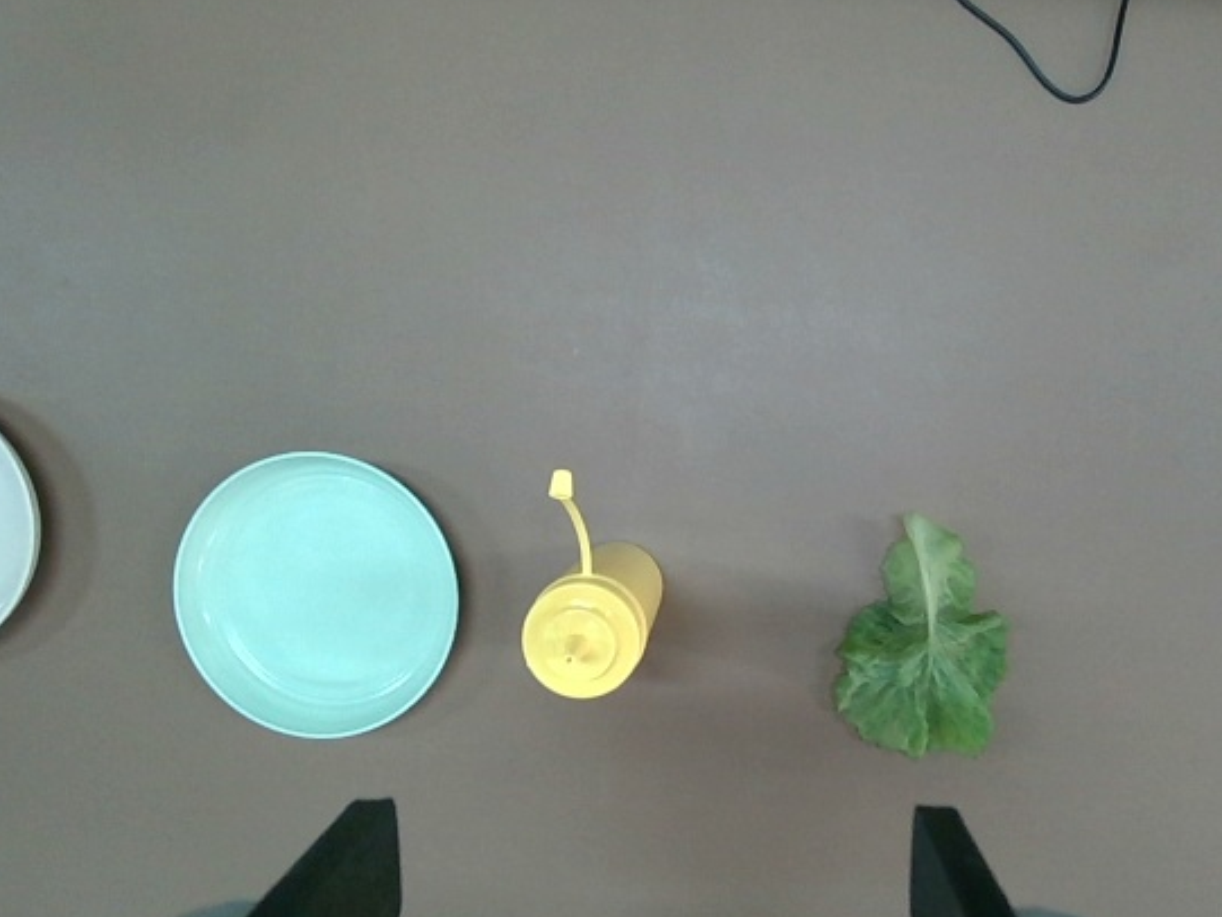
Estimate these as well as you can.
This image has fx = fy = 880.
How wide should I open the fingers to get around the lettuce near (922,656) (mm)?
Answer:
I'd say 108 mm.
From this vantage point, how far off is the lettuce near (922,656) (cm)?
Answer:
Maybe 59.1 cm.
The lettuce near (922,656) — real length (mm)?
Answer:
I'd put the lettuce near (922,656) at 157 mm.
